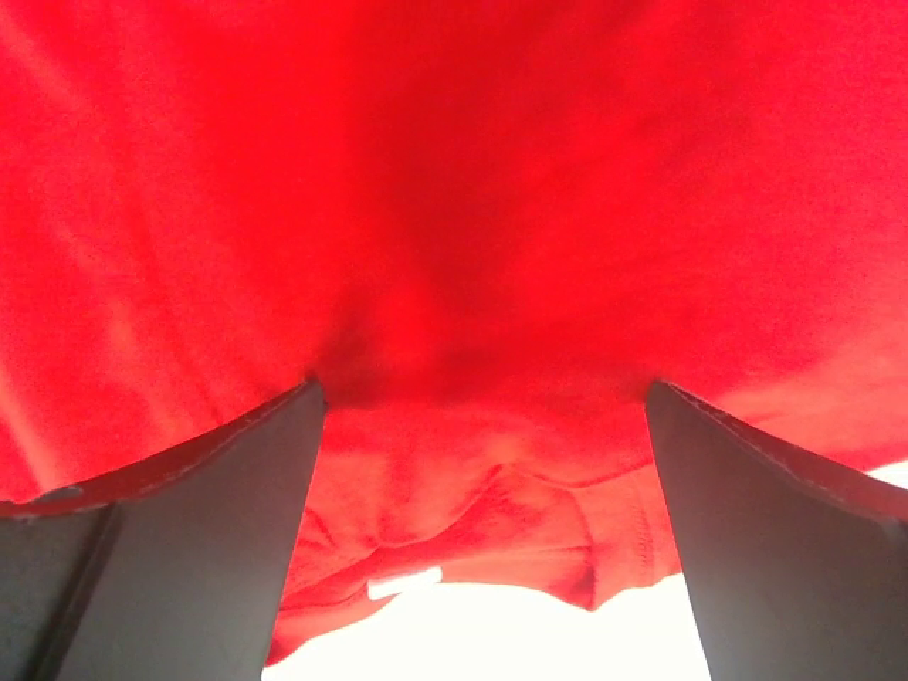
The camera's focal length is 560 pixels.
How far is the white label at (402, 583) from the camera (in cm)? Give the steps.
Real span ≈ 2.6 cm
Endpoints: (368, 591), (441, 575)
Span in the image = √((441 - 368)² + (591 - 575)²) = 75 px
Depth = focal length · real span / span in the image = 560 · 2.6 / 75 = 19.4 cm
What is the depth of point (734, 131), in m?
0.112
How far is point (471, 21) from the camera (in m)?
0.096
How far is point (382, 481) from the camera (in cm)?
15.9
